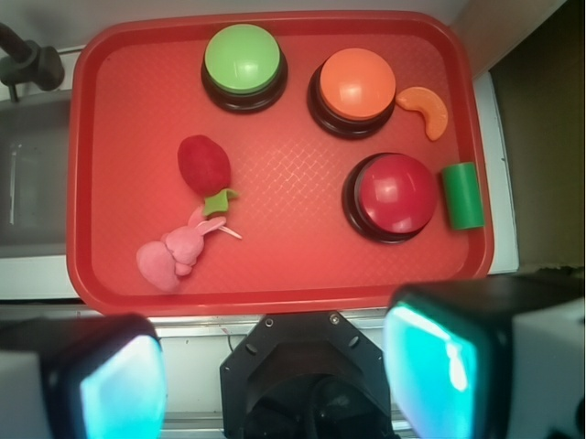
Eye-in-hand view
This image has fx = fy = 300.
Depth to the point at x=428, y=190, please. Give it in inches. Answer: Roughly 10.3 inches.
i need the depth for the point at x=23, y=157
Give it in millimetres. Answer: Around 300 millimetres.
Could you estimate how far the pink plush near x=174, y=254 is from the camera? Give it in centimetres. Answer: Roughly 26.8 centimetres from the viewpoint.
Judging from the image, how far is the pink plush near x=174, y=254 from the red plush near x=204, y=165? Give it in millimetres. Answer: Just about 84 millimetres.
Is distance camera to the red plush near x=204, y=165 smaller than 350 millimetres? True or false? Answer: True.
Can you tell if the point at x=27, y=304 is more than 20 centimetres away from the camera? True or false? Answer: True.
